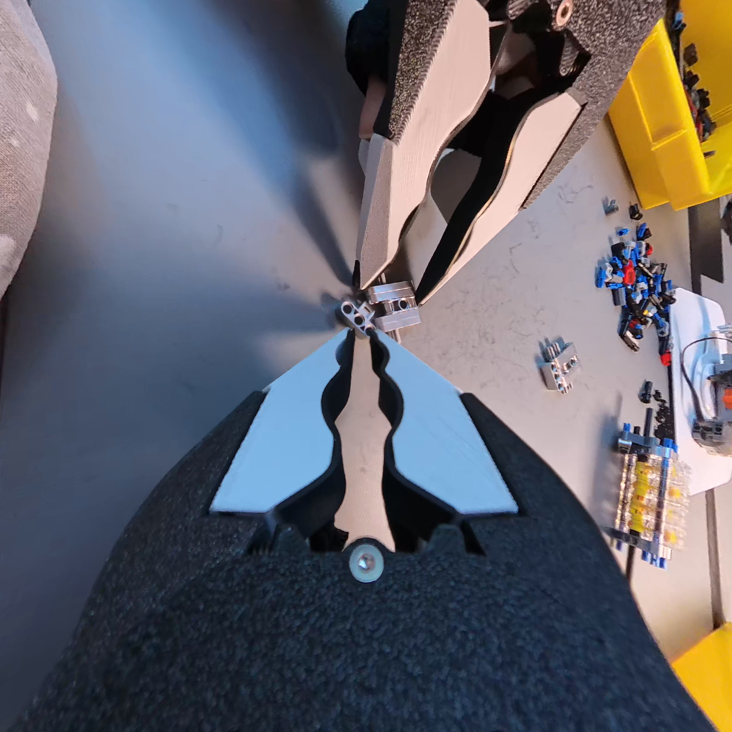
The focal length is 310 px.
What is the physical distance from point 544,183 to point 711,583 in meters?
0.507

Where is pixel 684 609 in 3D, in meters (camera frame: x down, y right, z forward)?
(0.252, 0.329, 0.318)

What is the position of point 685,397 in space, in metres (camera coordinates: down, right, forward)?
(0.034, 0.348, 0.334)

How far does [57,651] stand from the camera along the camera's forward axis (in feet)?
0.336

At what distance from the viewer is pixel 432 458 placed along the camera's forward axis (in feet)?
0.247

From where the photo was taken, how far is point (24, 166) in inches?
3.46

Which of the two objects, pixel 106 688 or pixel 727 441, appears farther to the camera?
pixel 727 441

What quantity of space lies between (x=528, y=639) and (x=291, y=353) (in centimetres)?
12.5

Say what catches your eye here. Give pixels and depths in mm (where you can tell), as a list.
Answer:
- clear-and-yellow assembly (649, 495)
- block (394, 307): 167 mm
- yellow bin (673, 119): 258 mm
- connector (354, 315): 156 mm

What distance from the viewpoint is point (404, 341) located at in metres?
0.175

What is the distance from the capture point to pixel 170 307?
12.3 centimetres

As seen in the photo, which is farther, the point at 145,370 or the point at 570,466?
the point at 570,466

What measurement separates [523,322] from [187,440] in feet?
0.725

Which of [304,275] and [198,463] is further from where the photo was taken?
[304,275]

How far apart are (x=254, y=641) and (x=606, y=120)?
0.449m

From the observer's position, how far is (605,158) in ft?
0.956

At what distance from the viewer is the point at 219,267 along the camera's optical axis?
0.132 meters

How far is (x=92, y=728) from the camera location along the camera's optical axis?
0.036m
